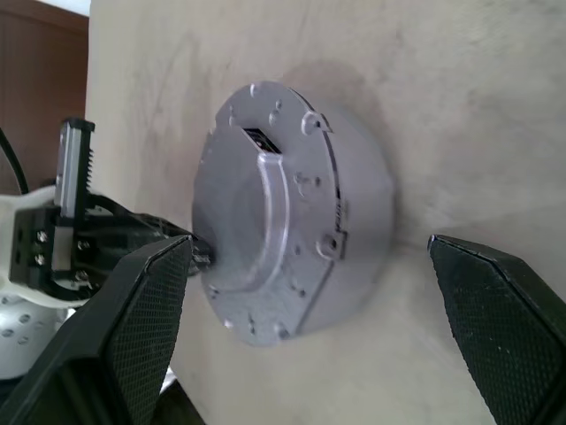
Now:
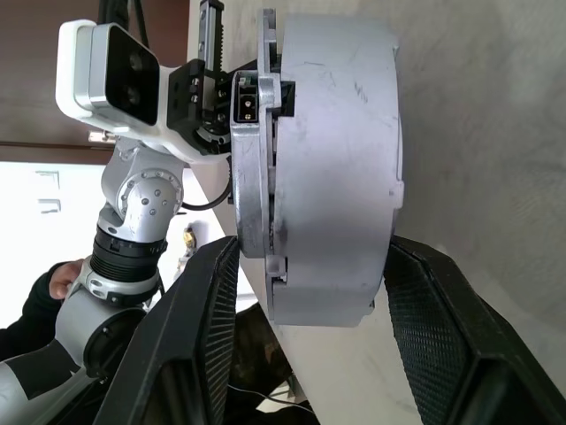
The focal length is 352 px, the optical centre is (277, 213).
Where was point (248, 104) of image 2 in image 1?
moved
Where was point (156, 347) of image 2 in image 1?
on the gripper
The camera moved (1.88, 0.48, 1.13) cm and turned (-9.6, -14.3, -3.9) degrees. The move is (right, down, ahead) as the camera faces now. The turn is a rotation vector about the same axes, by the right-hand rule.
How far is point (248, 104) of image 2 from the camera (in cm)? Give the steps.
Match in image 1: it moved, so can't triangulate
Depth by eye ~ 9.1 cm
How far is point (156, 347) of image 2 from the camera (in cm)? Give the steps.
Match in image 1: it moves with the camera, so can't triangulate
Depth by eye ~ 6.1 cm
